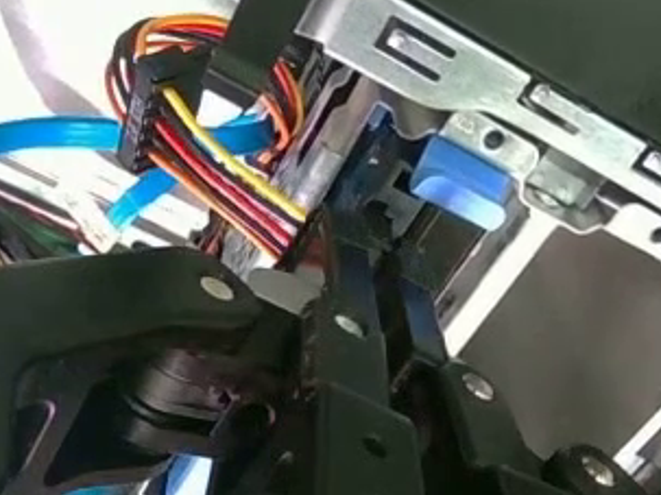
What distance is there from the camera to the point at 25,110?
31.3 centimetres

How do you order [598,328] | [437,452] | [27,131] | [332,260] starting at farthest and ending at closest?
[598,328] > [27,131] > [332,260] > [437,452]

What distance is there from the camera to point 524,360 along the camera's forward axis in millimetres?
264

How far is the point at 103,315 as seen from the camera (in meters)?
0.097

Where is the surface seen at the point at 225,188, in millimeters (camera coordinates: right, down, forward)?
(-19, -10, 156)

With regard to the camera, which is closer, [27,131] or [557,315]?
[27,131]

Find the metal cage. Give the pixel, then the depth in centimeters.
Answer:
(522,107), 13.6 centimeters

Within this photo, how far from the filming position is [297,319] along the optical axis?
124mm

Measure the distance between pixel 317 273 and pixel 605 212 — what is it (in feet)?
0.175

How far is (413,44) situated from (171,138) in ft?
0.165

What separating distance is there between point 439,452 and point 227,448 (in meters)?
0.029

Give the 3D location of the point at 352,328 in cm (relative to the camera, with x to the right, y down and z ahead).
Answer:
(0.3, 1.2, 12.6)

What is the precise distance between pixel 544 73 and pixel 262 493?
76 millimetres

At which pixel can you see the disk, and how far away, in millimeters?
(461,175), 150 millimeters

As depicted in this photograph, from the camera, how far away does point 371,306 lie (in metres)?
0.133

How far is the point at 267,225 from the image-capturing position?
16.2 cm

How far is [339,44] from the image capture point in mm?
132

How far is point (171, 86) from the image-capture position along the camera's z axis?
0.157 meters

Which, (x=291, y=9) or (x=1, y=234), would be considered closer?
(x=291, y=9)
